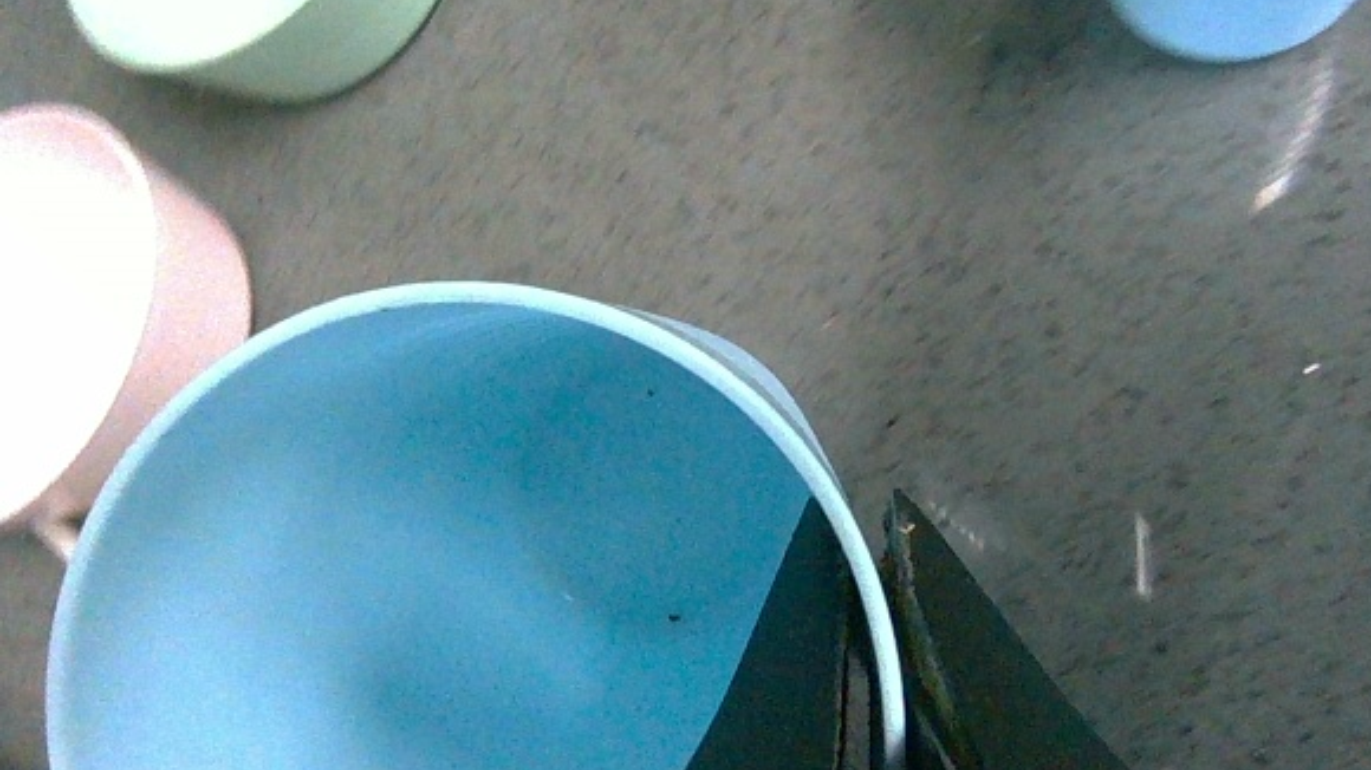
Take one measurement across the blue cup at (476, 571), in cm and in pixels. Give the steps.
Actual size ≈ 7.0 cm
Edges: (69, 571), (875, 571)
Size in the image = 875 - 69 = 806 px
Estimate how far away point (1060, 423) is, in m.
0.205
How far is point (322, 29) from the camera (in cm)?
25.5
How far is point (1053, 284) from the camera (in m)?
0.212
